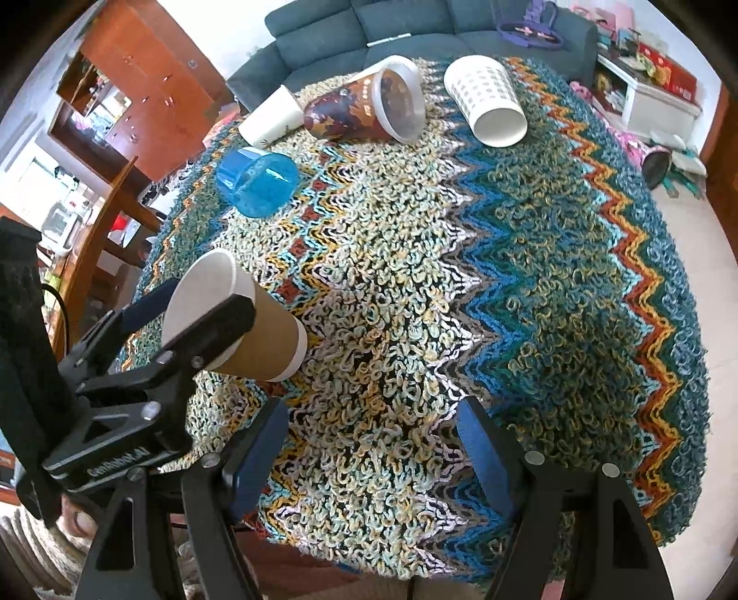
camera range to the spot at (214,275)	15 cm
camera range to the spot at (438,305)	18 cm
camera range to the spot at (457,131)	23 cm
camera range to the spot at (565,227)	17 cm
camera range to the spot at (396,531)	14 cm
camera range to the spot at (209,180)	35 cm
